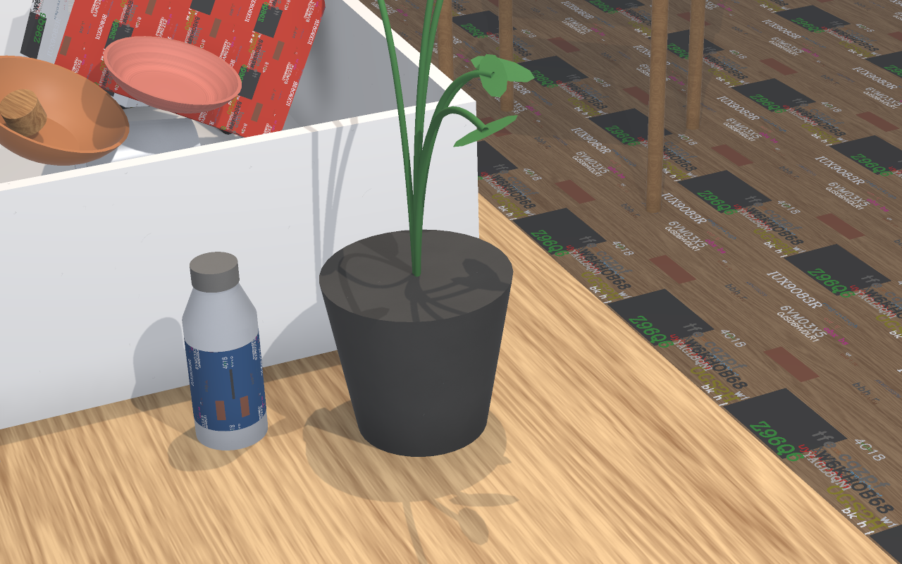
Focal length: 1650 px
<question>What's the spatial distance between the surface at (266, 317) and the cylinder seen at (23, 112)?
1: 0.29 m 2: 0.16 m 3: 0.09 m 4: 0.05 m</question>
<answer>1</answer>
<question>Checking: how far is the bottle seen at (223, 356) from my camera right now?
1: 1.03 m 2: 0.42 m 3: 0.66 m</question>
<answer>1</answer>
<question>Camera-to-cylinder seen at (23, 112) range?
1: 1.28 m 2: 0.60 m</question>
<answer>1</answer>
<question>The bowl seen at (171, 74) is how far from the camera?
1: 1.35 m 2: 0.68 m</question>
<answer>1</answer>
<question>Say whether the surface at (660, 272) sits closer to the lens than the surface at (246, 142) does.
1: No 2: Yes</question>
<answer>1</answer>
